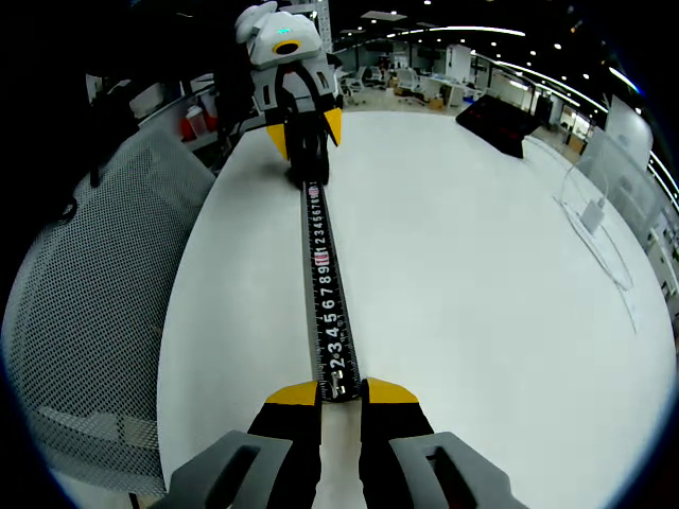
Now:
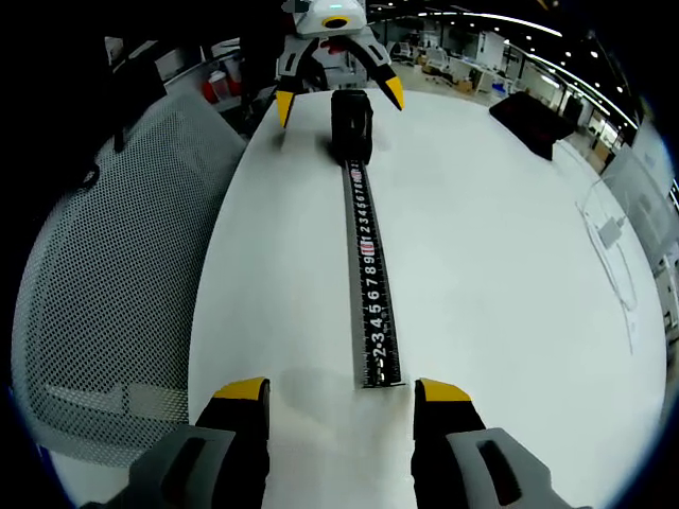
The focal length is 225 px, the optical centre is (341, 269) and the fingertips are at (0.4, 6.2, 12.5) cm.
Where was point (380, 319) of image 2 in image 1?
[336, 328]
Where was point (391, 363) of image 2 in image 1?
[351, 374]
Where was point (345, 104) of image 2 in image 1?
[299, 127]
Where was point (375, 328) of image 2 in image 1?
[331, 337]
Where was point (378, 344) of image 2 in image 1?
[335, 354]
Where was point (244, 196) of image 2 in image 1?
[210, 228]
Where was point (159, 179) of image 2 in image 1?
[133, 213]
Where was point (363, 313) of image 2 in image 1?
[317, 323]
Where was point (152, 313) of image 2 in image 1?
[123, 342]
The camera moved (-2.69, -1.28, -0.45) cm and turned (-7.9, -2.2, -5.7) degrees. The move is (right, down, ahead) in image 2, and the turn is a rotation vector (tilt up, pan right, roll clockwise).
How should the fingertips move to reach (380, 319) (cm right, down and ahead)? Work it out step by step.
Same point in image 1: (336, 328)
Lens distortion: small
Corrected for the turn = (336, 328) rotated by (7.9, 2.2, 5.7) degrees = (340, 295)
Disparity in x = 340 − 380 = -40 px
Pixels from centre = 340 − 341 = -1 px
Depth = (focal length × move right − pixels from centre × move ahead) / disparity = (225 × (-2.69) − (-1) × (-0.45)) / (-40) = (-605.25 − 0.45) / (-40) = -605.7 / (-40) = 15.1 cm
Right of the camera ≈ 2.7 cm
Down from the camera ≈ 3.5 cm
Offset = (right, down, depth) − fingertips = (2.7, 3.5, 15.1) − (0.4, 6.2, 12.5) = (2.3, -2.7, 2.6) cm
Is that point where the fingertips would close? no
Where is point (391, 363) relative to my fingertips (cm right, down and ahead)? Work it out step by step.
Same point in image 1: (351, 374)
Lens distortion: too large to triangulate
Estimated depth ≈ 13.1 cm
Right of the camera ≈ 3.2 cm
Down from the camera ≈ 5.9 cm
Offset = (right, down, depth) − fingertips = (3.2, 5.9, 13.1) − (0.4, 6.2, 12.5) = (2.8, -0.3, 0.6) cm
Is that point where the fingertips would close? maybe
